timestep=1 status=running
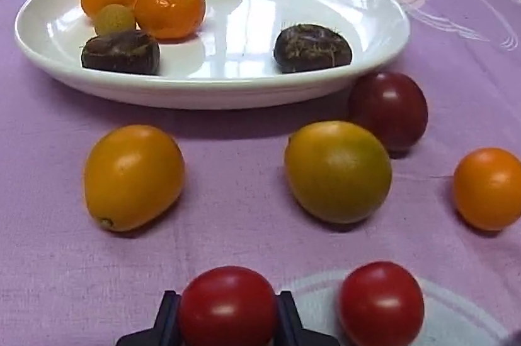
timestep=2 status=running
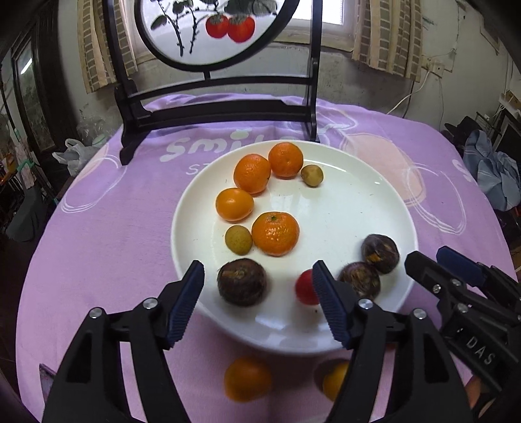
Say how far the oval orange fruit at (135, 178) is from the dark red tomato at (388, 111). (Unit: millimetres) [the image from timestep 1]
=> 111
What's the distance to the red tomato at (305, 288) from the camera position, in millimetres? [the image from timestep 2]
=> 143
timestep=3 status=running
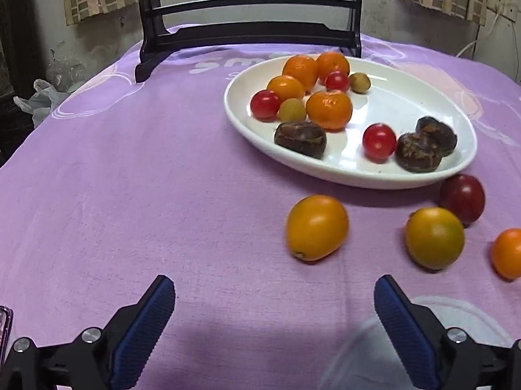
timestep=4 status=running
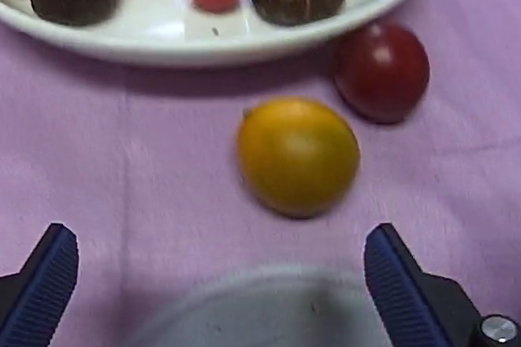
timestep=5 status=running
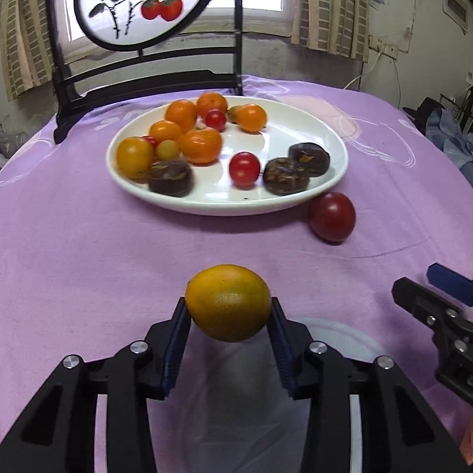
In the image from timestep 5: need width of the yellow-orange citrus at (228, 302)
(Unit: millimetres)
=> 38
